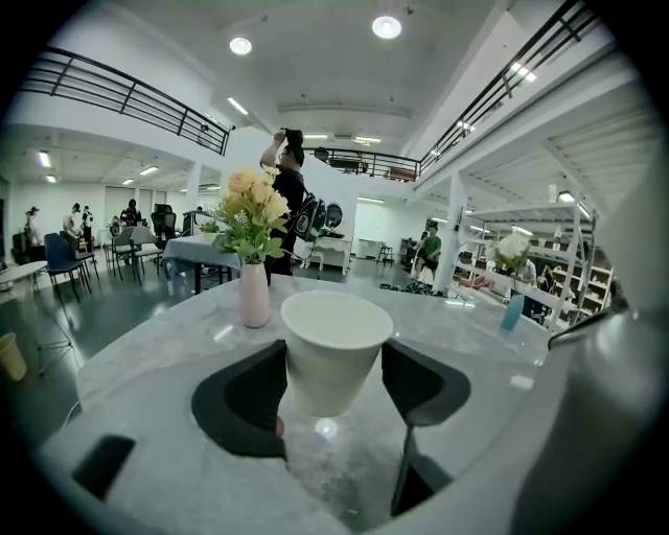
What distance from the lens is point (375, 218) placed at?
529.1 centimetres

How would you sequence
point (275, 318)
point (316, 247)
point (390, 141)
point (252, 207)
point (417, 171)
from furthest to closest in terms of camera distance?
point (390, 141) → point (417, 171) → point (316, 247) → point (275, 318) → point (252, 207)

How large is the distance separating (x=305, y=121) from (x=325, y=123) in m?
0.789

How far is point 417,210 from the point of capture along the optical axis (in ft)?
16.392

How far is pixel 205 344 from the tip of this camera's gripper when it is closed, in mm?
257

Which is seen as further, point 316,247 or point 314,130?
point 314,130

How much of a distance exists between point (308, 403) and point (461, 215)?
3.231 m

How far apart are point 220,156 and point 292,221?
4322 mm

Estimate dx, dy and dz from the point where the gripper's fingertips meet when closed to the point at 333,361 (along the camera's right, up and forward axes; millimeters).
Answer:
(-8, 10, -47)

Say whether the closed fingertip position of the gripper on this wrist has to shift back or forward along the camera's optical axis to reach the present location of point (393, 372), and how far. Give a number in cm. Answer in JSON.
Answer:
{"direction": "back", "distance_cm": 4.0}

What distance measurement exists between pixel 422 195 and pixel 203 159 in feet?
19.952

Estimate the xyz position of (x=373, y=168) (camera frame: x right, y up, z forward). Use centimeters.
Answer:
(126.1, 305.2, 457.9)

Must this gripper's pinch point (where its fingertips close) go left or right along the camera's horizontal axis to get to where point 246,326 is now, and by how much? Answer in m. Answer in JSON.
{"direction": "left", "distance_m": 0.184}

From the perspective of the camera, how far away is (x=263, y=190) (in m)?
0.264

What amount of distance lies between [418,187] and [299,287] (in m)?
5.052

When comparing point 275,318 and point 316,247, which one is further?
point 316,247

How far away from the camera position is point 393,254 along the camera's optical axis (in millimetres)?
5393

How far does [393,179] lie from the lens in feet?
15.226

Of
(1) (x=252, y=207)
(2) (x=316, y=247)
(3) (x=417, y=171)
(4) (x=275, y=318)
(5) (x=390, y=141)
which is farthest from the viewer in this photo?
(5) (x=390, y=141)

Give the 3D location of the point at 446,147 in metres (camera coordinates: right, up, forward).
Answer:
(2.650, 2.729, 2.760)

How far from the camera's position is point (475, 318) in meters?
0.411

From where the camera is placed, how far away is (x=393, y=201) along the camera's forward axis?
16.652 feet

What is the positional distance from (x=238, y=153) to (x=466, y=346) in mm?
5180

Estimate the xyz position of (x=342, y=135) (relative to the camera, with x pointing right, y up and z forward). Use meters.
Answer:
(0.296, 4.887, 5.056)

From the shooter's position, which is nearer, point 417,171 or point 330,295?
point 330,295

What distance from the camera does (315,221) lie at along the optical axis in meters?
1.314

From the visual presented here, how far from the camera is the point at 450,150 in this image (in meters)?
2.230
